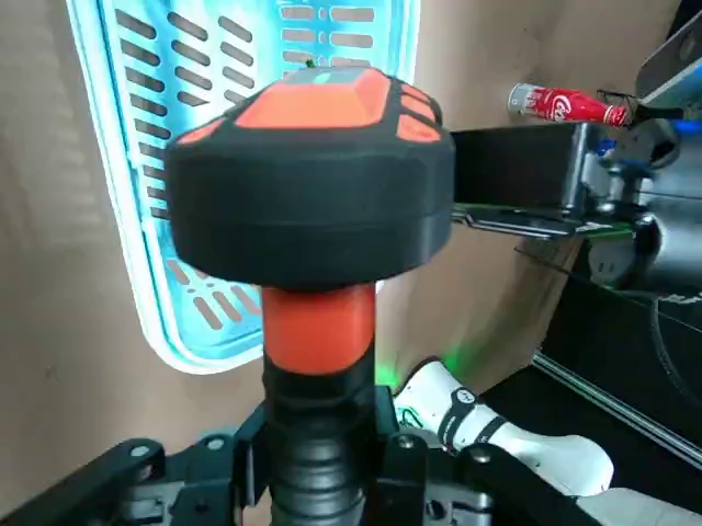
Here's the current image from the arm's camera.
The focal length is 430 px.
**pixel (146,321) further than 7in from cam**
yes

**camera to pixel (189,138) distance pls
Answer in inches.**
3.4in

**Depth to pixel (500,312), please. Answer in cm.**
111.6cm

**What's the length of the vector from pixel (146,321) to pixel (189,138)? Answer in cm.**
23.2cm

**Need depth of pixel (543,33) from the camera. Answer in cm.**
73.3cm

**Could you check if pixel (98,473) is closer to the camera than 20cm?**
yes

